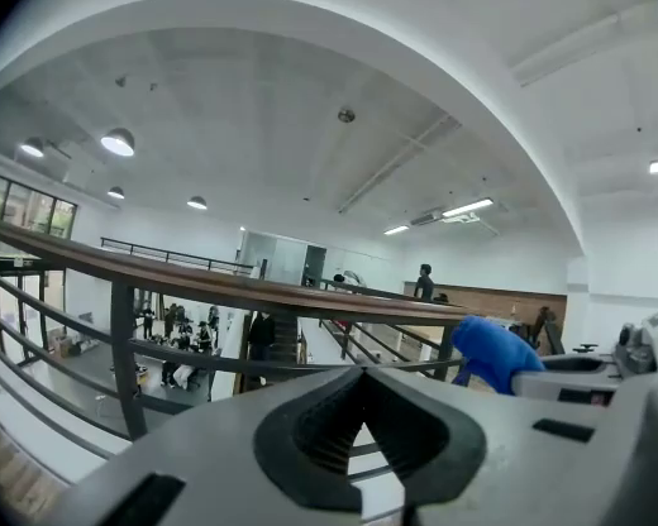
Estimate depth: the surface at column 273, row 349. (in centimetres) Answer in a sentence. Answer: In this image, the depth of the surface at column 273, row 349 is roughly 473.8 centimetres.
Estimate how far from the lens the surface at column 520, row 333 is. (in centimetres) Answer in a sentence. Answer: Along the camera's viewing axis, the surface at column 520, row 333 is 249.7 centimetres out.
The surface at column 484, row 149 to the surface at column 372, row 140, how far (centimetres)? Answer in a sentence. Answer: A straight line from the surface at column 484, row 149 to the surface at column 372, row 140 would be 194.3 centimetres long.
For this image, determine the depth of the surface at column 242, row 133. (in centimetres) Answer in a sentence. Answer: In camera coordinates, the surface at column 242, row 133 has a depth of 358.1 centimetres.
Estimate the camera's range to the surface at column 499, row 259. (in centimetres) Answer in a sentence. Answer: The surface at column 499, row 259 has a depth from the camera of 353.5 centimetres.
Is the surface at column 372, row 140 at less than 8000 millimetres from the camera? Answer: Yes.
